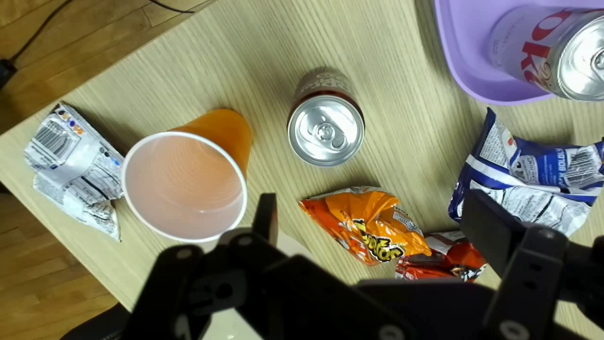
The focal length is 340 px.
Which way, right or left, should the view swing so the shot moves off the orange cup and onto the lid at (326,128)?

right

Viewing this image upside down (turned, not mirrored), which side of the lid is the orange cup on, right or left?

right

